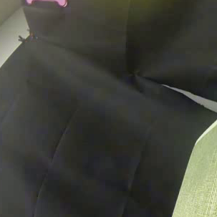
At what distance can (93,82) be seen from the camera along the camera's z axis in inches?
49.99

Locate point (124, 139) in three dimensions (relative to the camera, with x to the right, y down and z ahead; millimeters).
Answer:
(72, 156, 1069)

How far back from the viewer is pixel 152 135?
103.3cm

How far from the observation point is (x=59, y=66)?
1.406 metres

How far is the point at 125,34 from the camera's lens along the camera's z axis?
96.4cm

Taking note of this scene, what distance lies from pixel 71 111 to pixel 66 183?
39.3 cm

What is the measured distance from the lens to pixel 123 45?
103.8 centimetres

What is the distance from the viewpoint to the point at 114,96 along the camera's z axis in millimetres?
1191

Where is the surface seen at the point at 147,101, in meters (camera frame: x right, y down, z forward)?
(0.185, -0.036, 1.122)

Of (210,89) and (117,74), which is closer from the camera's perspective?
(210,89)

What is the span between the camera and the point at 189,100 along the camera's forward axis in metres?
1.056

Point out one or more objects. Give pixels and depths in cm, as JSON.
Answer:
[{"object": "black cloth wall", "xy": [71, 154], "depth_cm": 110.9}]

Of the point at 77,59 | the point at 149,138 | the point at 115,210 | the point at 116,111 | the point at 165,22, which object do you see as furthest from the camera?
the point at 77,59

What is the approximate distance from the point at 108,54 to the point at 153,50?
0.959 ft

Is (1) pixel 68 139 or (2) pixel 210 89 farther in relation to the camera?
(1) pixel 68 139

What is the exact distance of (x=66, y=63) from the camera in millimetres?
1400

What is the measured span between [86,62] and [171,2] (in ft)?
2.327

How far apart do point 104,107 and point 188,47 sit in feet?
1.736
